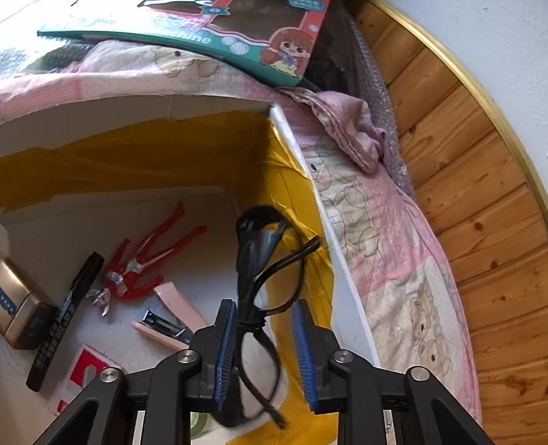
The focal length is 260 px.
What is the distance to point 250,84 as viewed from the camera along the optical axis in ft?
1.055

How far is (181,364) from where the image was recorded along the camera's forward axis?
6.7cm

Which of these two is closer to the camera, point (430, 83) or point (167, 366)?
point (167, 366)

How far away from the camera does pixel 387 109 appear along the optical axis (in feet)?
1.304

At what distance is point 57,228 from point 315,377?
235mm

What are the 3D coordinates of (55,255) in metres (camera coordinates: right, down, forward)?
(-0.189, 0.025, 0.163)

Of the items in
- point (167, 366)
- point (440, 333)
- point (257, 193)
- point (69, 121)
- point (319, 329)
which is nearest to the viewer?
point (167, 366)

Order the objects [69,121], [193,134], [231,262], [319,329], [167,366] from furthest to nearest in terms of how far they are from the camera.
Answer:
1. [231,262]
2. [193,134]
3. [69,121]
4. [319,329]
5. [167,366]

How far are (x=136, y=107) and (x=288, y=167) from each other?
10.6 centimetres

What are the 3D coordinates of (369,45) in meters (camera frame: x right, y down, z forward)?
(0.197, -0.360, 0.407)

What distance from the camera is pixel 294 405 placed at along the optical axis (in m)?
0.170

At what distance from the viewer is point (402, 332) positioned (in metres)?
0.284

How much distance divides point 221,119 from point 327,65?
1.214 ft

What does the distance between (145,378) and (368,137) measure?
43.0cm

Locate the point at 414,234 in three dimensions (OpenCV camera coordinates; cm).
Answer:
(22.9, 1.6, 37.6)

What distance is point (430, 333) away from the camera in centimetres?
30.7

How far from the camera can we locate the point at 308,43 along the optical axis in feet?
1.049

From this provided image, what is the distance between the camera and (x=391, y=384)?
0.212 ft

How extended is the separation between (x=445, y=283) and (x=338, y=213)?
0.231 meters

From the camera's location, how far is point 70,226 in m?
0.178

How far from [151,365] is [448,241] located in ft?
1.473

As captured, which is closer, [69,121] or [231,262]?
[69,121]

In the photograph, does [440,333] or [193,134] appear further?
[440,333]
